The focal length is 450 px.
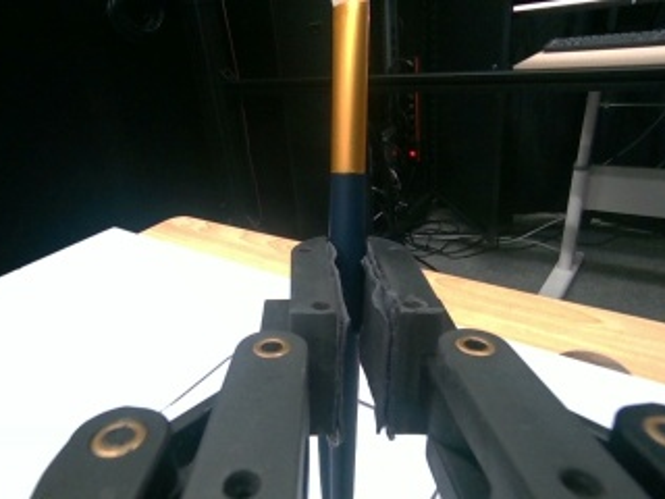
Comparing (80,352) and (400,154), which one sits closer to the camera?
(80,352)

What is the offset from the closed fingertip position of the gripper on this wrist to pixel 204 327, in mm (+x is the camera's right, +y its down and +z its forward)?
(-109, 58, 257)

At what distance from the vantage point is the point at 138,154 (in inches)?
47.40

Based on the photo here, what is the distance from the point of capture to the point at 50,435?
276 mm

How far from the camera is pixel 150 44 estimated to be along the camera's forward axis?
1.200m

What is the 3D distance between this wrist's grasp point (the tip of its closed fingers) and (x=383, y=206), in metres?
1.735

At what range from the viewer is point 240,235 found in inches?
22.41

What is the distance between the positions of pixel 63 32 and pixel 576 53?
4.029ft

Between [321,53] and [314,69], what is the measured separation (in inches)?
2.17

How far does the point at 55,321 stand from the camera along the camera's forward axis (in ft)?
1.290

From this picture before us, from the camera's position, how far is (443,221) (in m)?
2.090

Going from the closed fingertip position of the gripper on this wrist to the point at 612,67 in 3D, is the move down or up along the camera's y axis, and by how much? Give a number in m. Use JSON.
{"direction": "up", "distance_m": 0.331}

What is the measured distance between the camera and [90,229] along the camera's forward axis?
44.06 inches

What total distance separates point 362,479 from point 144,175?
3.853 ft

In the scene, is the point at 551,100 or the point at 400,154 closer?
the point at 551,100

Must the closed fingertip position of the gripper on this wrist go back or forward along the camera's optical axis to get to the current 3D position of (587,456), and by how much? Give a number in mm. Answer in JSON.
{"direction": "back", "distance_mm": 62}

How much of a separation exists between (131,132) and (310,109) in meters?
0.581

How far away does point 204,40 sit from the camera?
123.8 centimetres

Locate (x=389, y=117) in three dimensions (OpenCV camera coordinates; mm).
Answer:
(235, -548, 1886)

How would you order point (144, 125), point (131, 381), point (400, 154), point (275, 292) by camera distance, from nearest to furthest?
point (131, 381)
point (275, 292)
point (144, 125)
point (400, 154)

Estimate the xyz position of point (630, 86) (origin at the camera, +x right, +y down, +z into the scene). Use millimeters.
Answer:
(516, -283, 805)

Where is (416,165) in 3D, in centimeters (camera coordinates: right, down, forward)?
(37.2, -37.5, 203.2)

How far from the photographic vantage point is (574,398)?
0.276 meters

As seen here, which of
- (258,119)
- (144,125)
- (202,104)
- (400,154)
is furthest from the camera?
(400,154)

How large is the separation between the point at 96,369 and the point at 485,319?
308 millimetres

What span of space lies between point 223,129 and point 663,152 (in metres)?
1.414

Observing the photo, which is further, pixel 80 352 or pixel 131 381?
pixel 80 352
